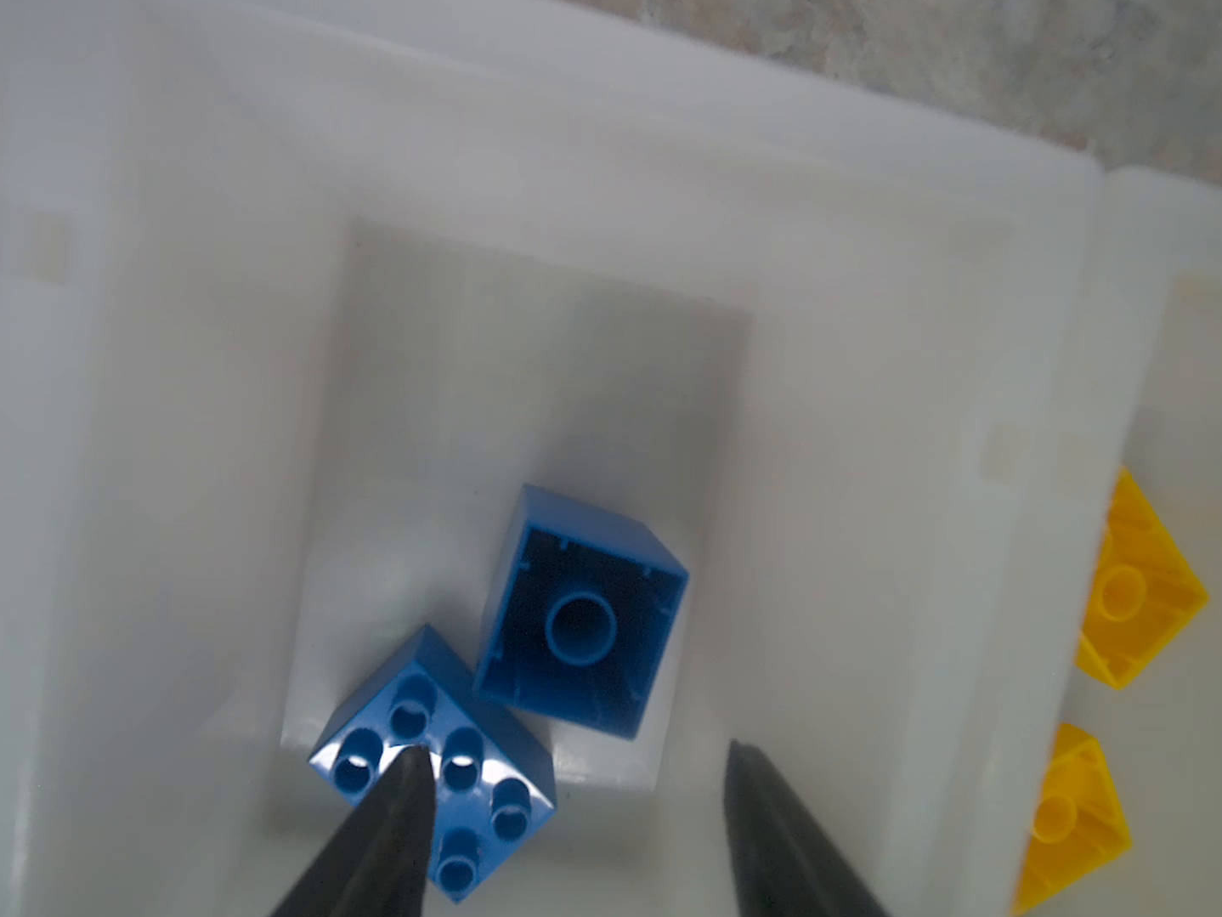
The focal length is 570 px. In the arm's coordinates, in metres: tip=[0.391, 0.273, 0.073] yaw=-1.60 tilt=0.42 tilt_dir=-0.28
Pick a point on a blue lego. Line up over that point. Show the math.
Blue lego: pixel (591, 581)
Going straight down, the gripper lands at: (588, 735)
Offset right in the image ≈ 0.000 m
Offset up in the image ≈ 0.026 m
Image right, in the arm's axes = (cos(yaw), sin(yaw)) = (cos(-1.60), sin(-1.60)) = (-0.029, -1.000)
Image up, in the arm's axes = (-sin(yaw), cos(yaw)) = (1.000, -0.029)
Move = offset right × image right + offset up × image up = 0.000 × (-0.029, -1.000) + 0.026 × (1.000, -0.029) = (0.026, -0.001) m
Goal = tip + move = (0.391, 0.273) + (0.026, -0.001) = (0.417, 0.272) m
Length of the move = √(0.026² + (-0.001)²) = 0.026 m
Lined up already (within 0.02 m)? 0.026 ≥ 0.02, so no
